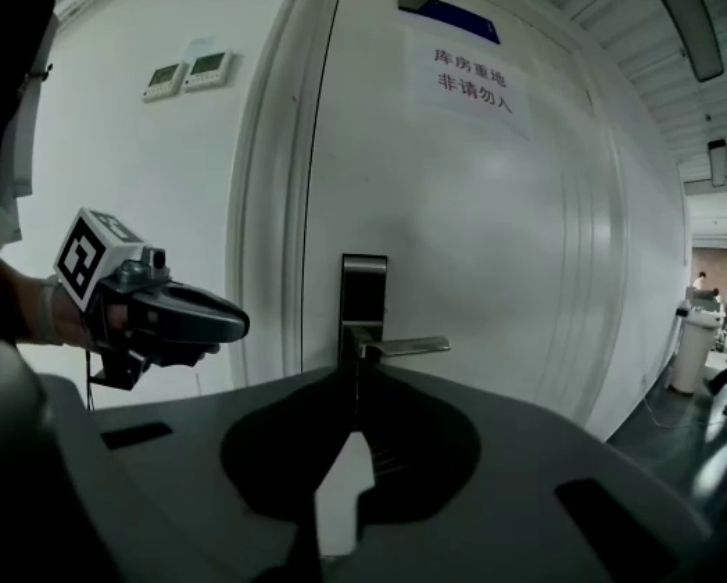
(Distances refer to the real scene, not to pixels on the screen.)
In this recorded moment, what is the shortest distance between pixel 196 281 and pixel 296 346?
19.1cm

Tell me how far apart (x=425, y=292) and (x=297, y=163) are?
0.29 m

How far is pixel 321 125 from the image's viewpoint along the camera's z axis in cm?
27.4

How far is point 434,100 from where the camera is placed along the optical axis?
0.29 metres

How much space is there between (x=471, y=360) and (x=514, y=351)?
0.12 metres

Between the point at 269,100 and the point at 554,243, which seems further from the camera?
the point at 554,243

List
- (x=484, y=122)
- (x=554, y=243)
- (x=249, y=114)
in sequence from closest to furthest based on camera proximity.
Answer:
(x=249, y=114) < (x=484, y=122) < (x=554, y=243)

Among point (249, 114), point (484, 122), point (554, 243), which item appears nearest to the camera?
point (249, 114)

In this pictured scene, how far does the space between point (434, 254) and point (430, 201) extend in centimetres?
9.0

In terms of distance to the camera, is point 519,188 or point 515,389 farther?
point 515,389

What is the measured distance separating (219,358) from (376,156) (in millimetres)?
423

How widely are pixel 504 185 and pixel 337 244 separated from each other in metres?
0.35

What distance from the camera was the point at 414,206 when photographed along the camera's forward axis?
32.2 centimetres

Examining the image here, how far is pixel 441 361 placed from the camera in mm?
373

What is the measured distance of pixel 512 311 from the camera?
1.264ft

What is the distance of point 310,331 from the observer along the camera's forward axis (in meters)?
0.33

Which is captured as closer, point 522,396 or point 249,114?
point 249,114

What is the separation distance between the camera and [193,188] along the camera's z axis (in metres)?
0.25

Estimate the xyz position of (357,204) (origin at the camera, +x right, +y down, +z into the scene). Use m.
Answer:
(-0.010, -0.135, 0.309)

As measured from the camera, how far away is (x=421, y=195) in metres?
0.32

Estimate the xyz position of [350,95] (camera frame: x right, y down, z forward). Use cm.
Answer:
(-2.2, -33.5, 26.9)

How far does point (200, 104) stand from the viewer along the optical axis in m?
0.22

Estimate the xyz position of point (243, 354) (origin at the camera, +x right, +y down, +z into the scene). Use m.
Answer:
(-0.192, 0.105, 0.308)
